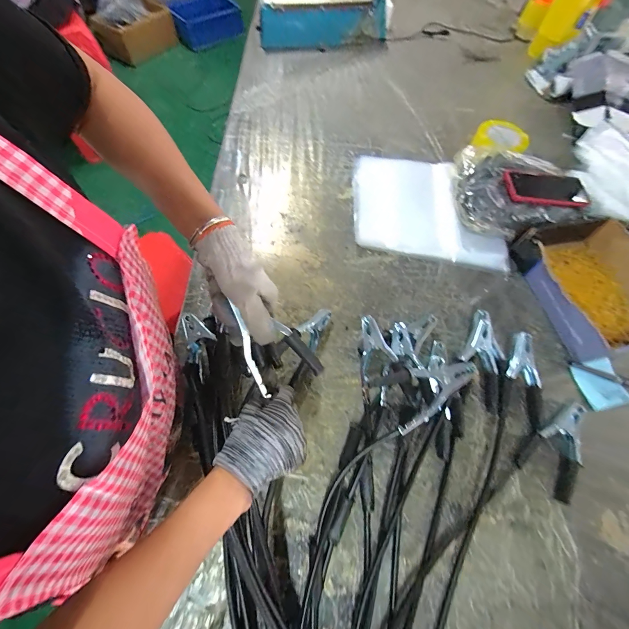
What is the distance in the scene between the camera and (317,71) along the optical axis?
85.7 cm

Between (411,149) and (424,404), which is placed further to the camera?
(411,149)

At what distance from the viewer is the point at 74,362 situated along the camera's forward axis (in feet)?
0.570

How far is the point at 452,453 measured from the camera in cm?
44.0

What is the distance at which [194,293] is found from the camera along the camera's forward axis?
0.540 metres

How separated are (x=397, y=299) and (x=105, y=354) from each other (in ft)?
1.555

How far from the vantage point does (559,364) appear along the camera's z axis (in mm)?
508

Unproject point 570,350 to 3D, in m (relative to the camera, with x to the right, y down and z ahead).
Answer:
(0.445, 0.063, 0.506)

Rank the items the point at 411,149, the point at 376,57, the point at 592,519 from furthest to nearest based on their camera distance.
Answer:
the point at 376,57, the point at 411,149, the point at 592,519

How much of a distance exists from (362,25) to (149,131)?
0.995m

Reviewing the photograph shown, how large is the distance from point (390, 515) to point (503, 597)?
0.537 feet

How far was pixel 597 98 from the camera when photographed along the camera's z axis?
700mm

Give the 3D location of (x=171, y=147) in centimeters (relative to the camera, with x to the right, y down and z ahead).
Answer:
(-15.4, -17.9, 31.4)

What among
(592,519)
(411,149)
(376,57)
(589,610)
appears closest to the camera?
(589,610)

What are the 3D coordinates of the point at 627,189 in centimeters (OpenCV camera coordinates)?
(64.8, -25.9, 60.5)

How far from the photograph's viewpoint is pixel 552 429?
1.450 feet

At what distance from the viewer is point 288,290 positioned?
21.94 inches

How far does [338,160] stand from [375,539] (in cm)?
74.6

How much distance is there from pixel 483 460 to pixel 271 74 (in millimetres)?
1083

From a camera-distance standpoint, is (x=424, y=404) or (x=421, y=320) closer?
(x=424, y=404)

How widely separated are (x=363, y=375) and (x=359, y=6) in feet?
3.677

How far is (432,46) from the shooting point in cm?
93.5
